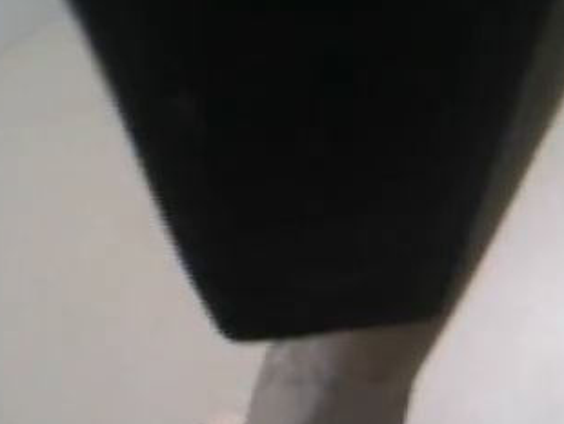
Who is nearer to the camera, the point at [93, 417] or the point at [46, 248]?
The point at [93, 417], I think.
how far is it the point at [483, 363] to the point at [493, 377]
0.7cm or so.
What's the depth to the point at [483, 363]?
Its depth is about 27.4cm.
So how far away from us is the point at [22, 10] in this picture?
Looks like 65.4cm.
